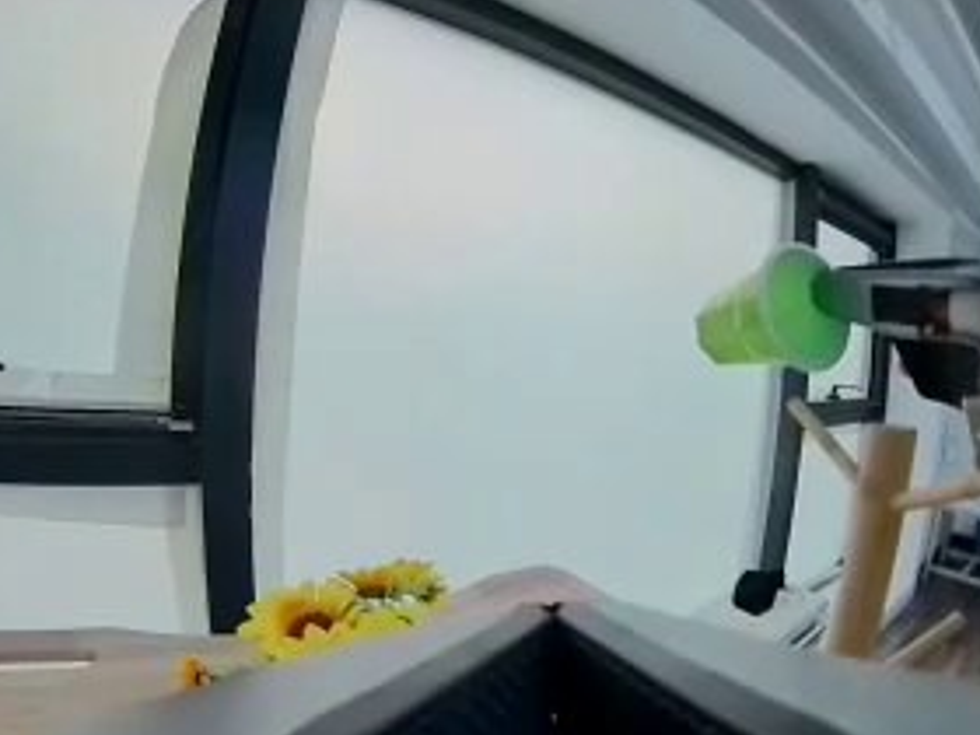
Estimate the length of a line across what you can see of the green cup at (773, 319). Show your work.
True size ≈ 6.5 cm
Endpoints: (773, 250), (773, 365)
Size in the image = 365 - 250 = 115 px
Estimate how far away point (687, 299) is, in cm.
142.4
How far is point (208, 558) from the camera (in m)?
0.70
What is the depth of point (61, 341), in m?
0.65
